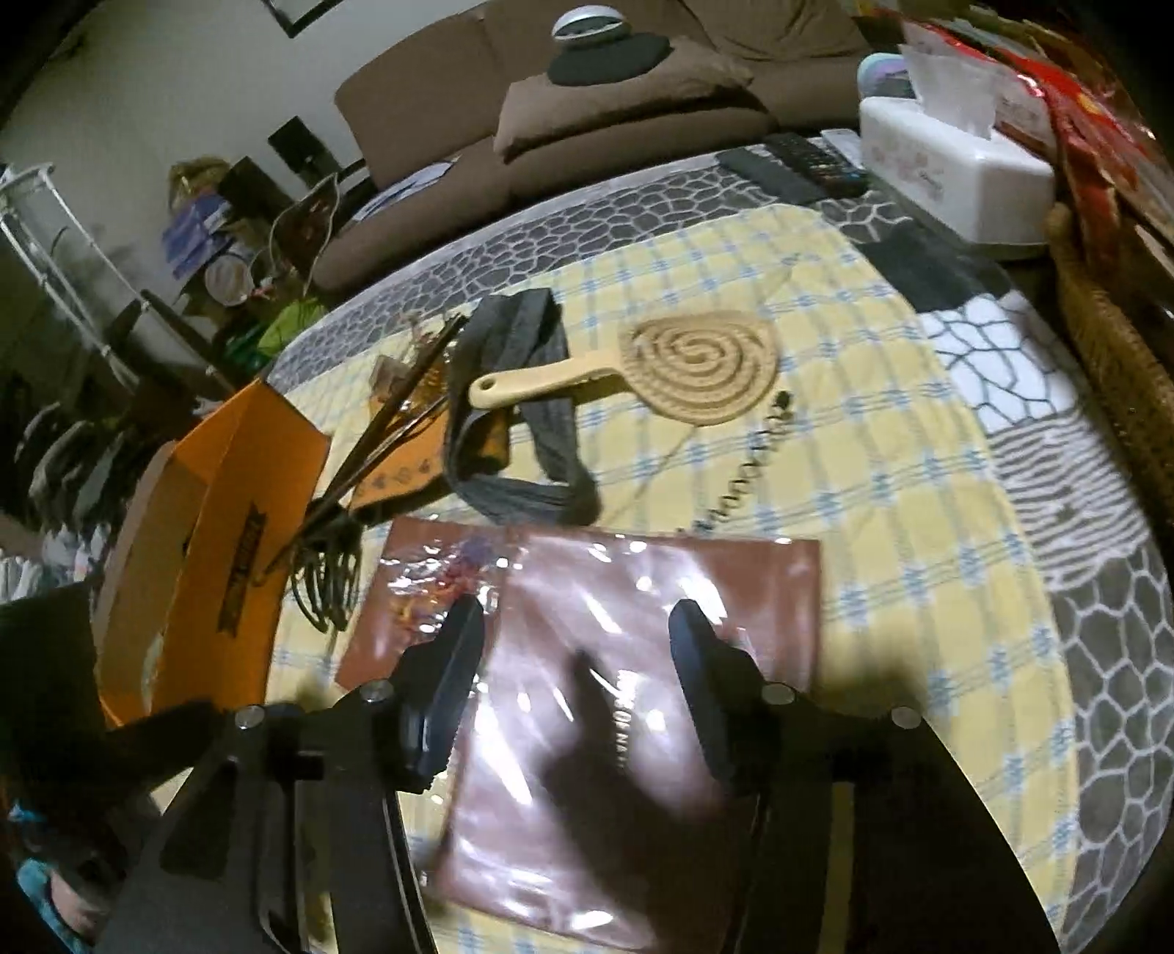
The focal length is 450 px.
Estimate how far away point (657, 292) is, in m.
0.302
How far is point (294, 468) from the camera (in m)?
0.320
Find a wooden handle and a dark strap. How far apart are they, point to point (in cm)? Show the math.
Wooden handle: pixel (499, 389), depth ≈ 26.0 cm
Dark strap: pixel (511, 332), depth ≈ 29.3 cm
Gap across the image ≈ 4.7 cm
Depth gap = 29.3 - 26.0 = 3.3 cm
Distance = √(gap across the image² + depth gap²) = √(4.7² + 3.3²) = 5.7 cm
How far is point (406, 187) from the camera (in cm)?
95.7
